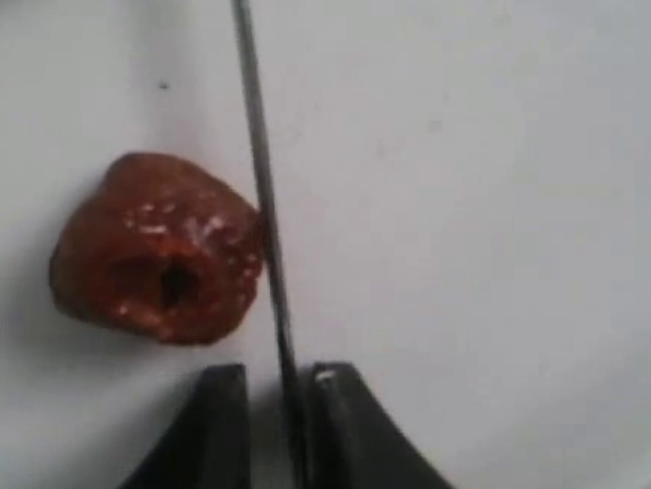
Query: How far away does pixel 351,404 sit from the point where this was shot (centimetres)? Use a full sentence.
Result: The z-distance from the camera to pixel 351,404 is 10.2 cm.
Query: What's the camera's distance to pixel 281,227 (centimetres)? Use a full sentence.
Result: Pixel 281,227 has a depth from the camera of 10.9 cm.
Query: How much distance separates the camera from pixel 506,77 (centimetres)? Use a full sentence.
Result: The distance from the camera to pixel 506,77 is 10.5 cm.
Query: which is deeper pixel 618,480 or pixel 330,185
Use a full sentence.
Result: Checking pixel 618,480 against pixel 330,185, the farther from the camera turns out to be pixel 618,480.
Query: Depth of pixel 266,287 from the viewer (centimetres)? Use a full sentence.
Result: Looking through the camera, pixel 266,287 is about 11.2 cm away.
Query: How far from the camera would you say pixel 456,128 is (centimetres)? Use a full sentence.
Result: From the viewpoint of this photo, pixel 456,128 is 10.7 cm away.
